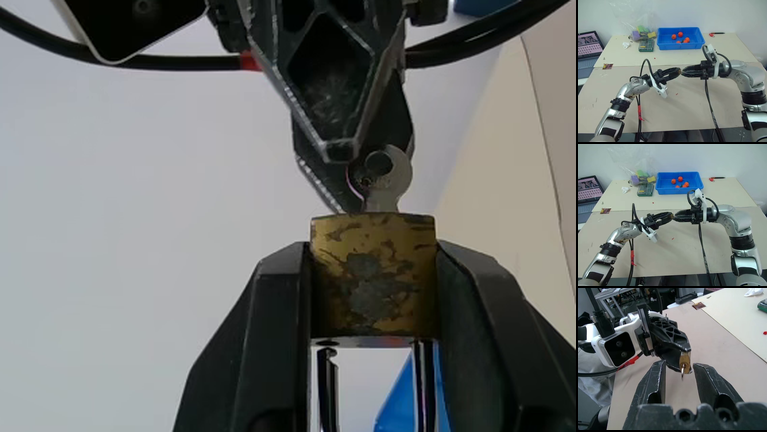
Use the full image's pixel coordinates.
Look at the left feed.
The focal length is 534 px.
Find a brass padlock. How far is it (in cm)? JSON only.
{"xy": [371, 288], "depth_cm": 9.1}
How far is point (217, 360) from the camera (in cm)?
6.7
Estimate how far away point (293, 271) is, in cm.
8.2
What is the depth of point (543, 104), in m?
0.51
